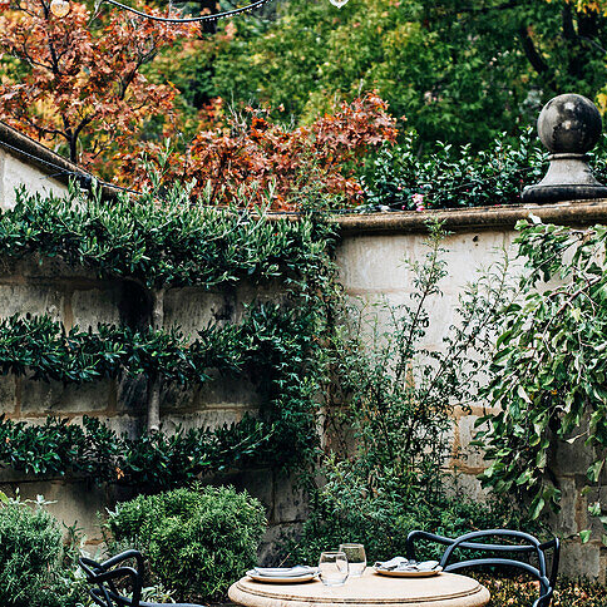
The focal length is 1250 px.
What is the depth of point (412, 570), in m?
4.418
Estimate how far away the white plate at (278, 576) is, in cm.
434.8
